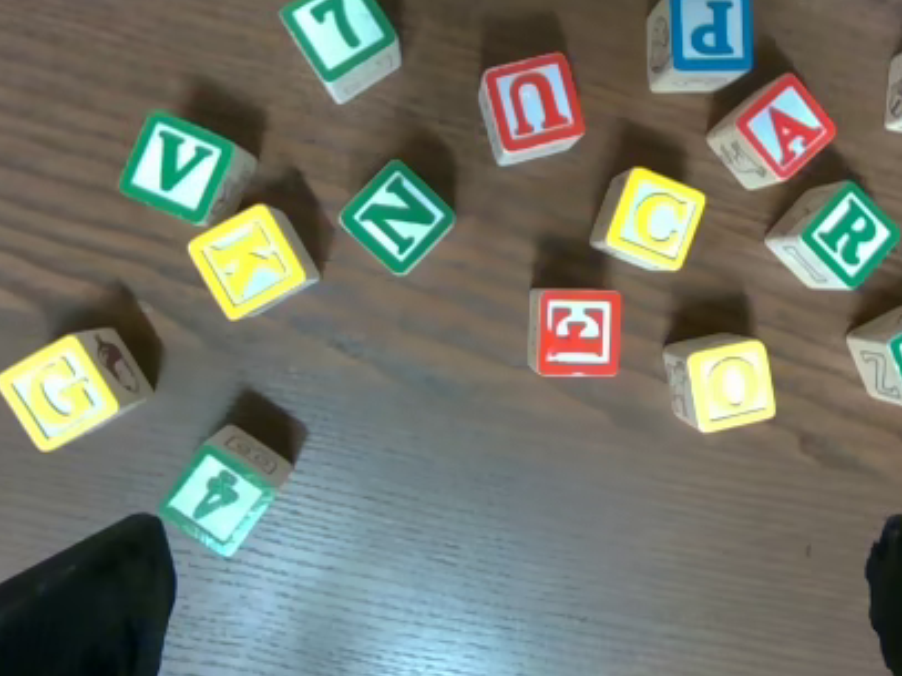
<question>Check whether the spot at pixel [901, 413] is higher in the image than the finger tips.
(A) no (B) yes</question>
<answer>(B)</answer>
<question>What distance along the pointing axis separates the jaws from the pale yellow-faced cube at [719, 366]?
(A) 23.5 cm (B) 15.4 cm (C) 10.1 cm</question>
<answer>(B)</answer>
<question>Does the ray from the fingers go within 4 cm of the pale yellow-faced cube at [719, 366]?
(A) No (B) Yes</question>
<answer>(A)</answer>
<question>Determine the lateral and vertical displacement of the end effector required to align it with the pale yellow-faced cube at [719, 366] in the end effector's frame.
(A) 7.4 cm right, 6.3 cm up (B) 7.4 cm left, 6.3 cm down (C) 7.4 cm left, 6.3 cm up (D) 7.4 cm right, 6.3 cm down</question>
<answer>(D)</answer>
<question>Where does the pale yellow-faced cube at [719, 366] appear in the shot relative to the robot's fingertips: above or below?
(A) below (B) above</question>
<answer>(B)</answer>
